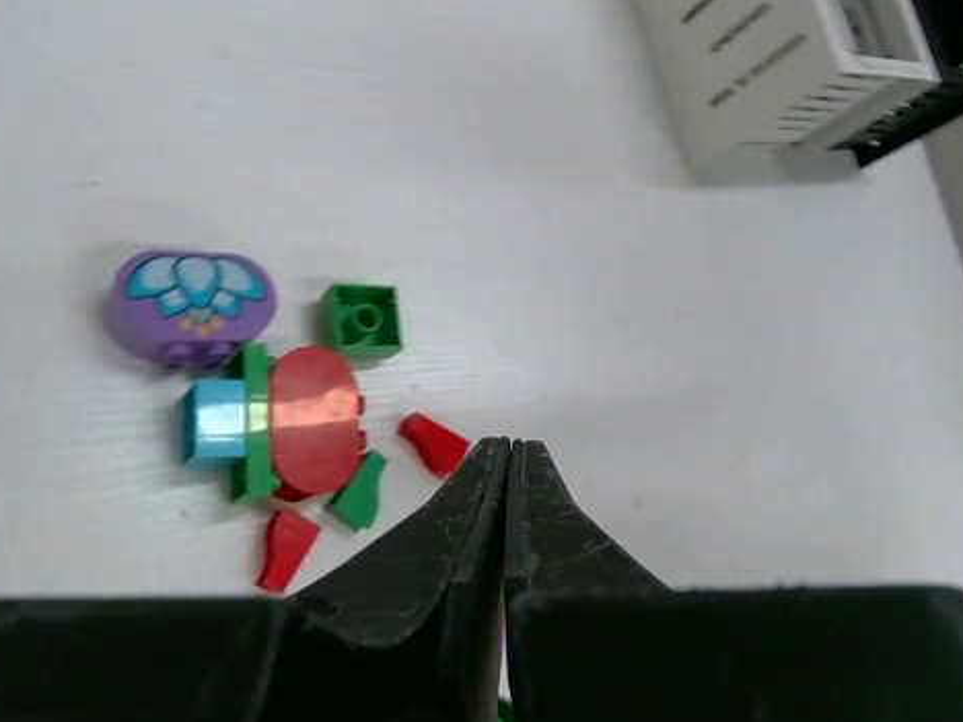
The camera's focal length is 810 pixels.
1. To move the joined white bin at [778, 17] toward the middle of the image, do I slide it right or left?
Left
2. To slide the joined white bin at [778, 17] toward the centre of the photo, which side of it should you push on, left or right?
Right
